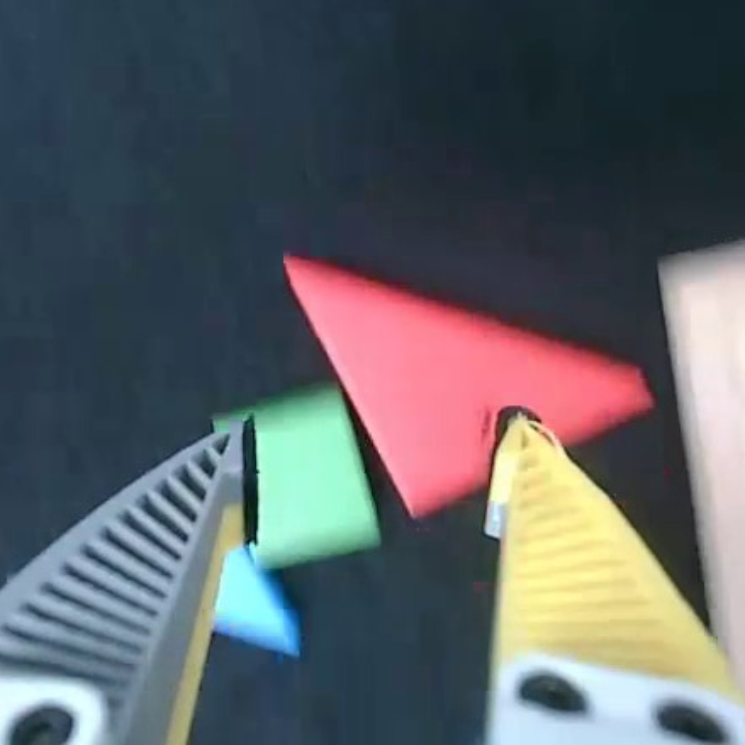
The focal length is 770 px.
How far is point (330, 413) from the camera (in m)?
0.197
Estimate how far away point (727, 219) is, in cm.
18.2
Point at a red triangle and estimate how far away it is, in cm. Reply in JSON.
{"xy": [447, 382], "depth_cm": 19.4}
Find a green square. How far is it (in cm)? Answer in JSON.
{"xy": [309, 472], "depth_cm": 19.7}
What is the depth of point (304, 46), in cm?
18.3
